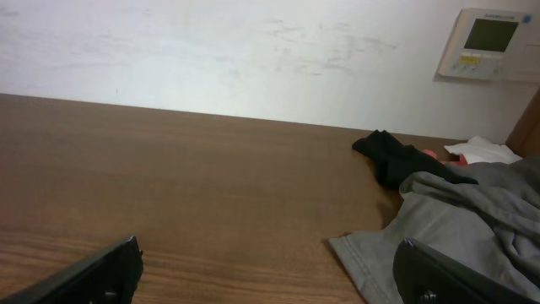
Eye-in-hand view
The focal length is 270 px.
For the next grasp on the grey garment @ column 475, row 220, shift left or shift right? right
Given the gripper's current pointing direction, how far ahead of the fingertips is the grey garment (millimetres)? Number only. 170
